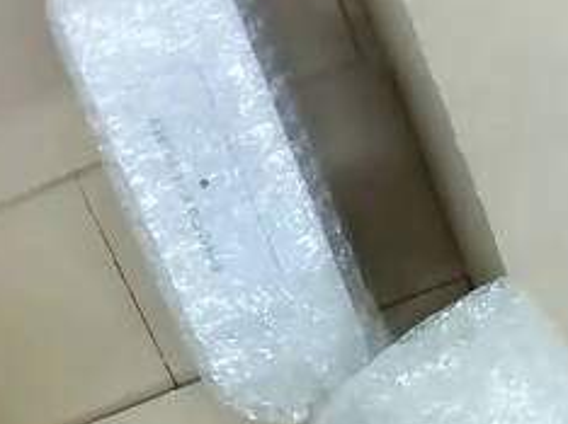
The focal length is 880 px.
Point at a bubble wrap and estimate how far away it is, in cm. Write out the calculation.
Pixel: (219, 187)
Opposite edges: (114, 185), (294, 118)
Size in pixels = √((294 - 114)² + (185 - 118)²) = 192 px
Physical size ≈ 5.4 cm
Distance from the camera = focal length · physical size / size in pixels = 880 · 5.4 / 192 = 24.8 cm
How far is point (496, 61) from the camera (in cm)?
20.8
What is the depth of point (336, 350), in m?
0.261
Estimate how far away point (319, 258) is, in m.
0.251
